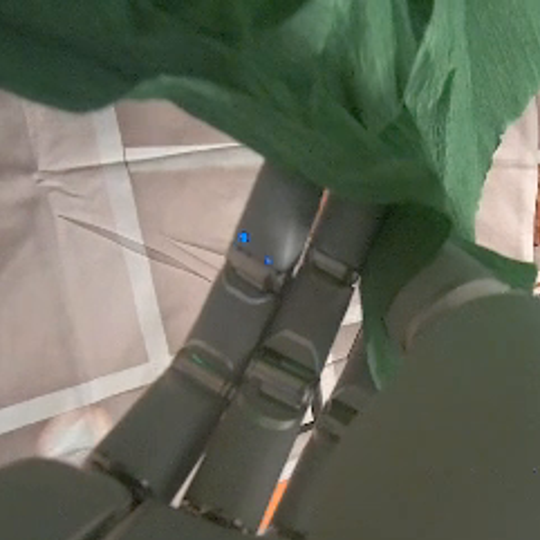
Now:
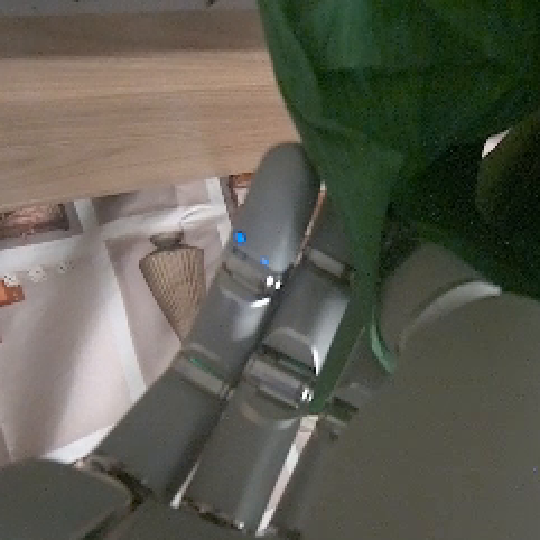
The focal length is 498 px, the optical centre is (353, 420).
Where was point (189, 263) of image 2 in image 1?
out of view
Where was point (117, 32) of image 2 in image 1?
out of view
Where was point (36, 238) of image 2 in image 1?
out of view
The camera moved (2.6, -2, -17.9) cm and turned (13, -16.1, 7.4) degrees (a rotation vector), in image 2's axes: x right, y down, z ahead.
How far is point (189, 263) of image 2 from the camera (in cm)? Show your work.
In image 1: out of view, so can't triangulate
Estimated depth ~ 59.1 cm
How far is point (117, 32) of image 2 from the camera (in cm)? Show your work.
In image 1: out of view, so can't triangulate
Estimated depth ~ 33.5 cm
